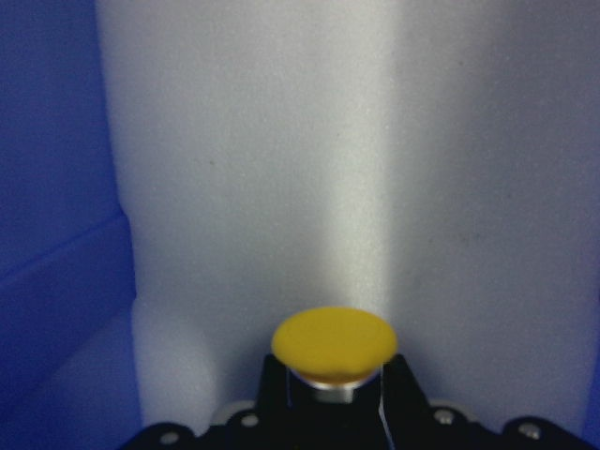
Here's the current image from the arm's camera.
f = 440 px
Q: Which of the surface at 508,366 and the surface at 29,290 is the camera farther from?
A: The surface at 508,366.
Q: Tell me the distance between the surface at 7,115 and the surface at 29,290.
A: 42 millimetres.
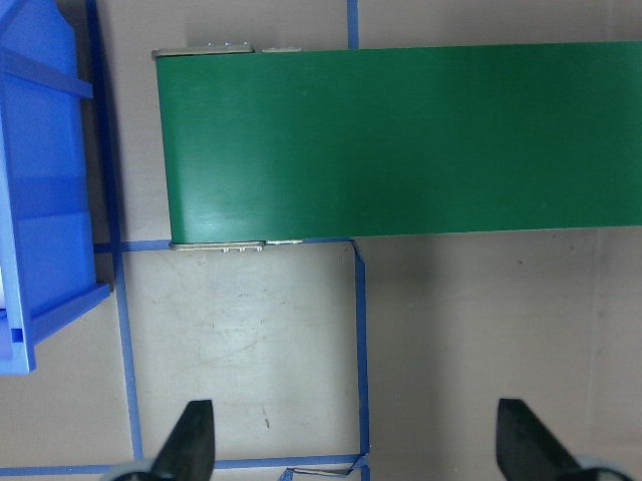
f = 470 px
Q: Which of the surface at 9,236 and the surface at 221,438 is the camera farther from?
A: The surface at 221,438.
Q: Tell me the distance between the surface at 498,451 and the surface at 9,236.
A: 328 millimetres.
